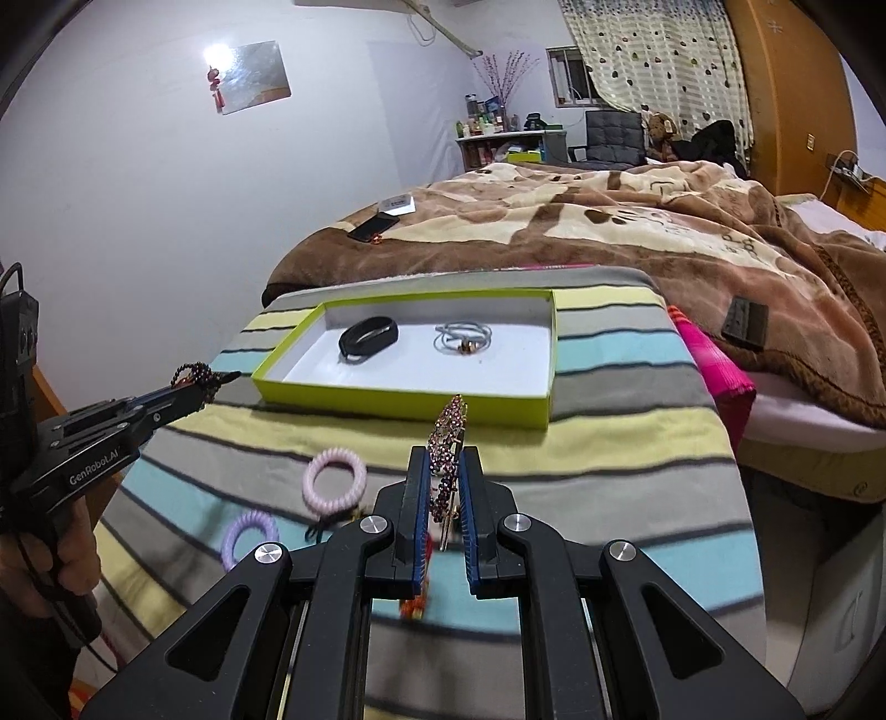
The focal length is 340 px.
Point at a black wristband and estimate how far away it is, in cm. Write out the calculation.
Position in the image: (376, 333)
Edges: (340, 351), (396, 323)
Size in the image = sqrt((396 - 340)**2 + (351 - 323)**2) = 63 px
True size ~ 6.5 cm
Depth = focal length * true size / size in the image = 340 * 6.5 / 63 = 35.1 cm
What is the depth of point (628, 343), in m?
0.279
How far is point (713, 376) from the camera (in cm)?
32.4
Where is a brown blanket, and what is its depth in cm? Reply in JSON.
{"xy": [709, 234], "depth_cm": 60.4}
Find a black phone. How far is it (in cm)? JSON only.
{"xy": [367, 231], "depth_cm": 91.1}
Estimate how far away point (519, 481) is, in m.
0.204
